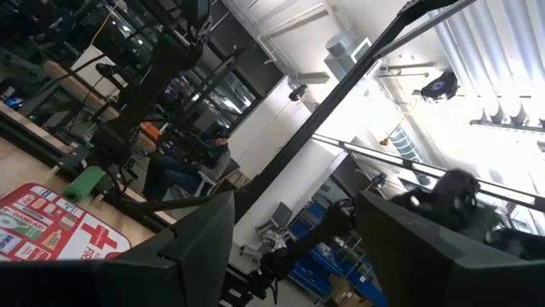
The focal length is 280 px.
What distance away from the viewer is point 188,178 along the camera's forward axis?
9.643 ft

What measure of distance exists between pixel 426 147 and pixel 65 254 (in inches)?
152.23

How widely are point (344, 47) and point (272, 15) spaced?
65.82 inches

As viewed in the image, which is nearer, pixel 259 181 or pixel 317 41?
pixel 259 181

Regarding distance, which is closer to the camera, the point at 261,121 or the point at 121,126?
the point at 121,126

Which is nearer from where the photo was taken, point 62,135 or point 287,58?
point 62,135

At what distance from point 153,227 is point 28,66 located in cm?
407.8

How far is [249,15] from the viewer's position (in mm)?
4527

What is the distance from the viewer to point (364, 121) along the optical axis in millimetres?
3785

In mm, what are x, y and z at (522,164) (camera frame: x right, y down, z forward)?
(2057, 66, 2260)

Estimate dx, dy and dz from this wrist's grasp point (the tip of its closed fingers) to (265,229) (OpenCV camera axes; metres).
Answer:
(-0.159, 1.214, 4.518)

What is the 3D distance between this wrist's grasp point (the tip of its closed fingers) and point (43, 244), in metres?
0.313

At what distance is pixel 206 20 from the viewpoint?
1.763 ft

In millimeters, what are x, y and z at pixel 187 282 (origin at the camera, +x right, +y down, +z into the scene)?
(-19, 28, 62)

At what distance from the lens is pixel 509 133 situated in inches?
79.60

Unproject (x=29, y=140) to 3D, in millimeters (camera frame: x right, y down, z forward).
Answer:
(-541, -35, 603)

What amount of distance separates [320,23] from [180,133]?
2.166m

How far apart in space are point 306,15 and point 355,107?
51.95 inches

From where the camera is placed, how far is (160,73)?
23.15 inches

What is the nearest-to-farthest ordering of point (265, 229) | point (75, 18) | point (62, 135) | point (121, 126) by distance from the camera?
point (121, 126)
point (62, 135)
point (75, 18)
point (265, 229)

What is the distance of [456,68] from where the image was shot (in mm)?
1910

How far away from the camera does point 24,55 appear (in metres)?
3.428

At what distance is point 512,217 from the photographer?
2895mm

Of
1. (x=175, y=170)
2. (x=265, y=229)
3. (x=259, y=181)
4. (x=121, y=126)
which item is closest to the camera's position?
(x=121, y=126)

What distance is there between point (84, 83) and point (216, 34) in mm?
3487

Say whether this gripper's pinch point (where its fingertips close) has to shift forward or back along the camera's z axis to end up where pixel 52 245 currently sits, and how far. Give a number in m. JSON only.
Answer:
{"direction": "forward", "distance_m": 0.183}

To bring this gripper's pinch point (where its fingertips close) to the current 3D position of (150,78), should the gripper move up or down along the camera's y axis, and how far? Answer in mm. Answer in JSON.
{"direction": "up", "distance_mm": 186}
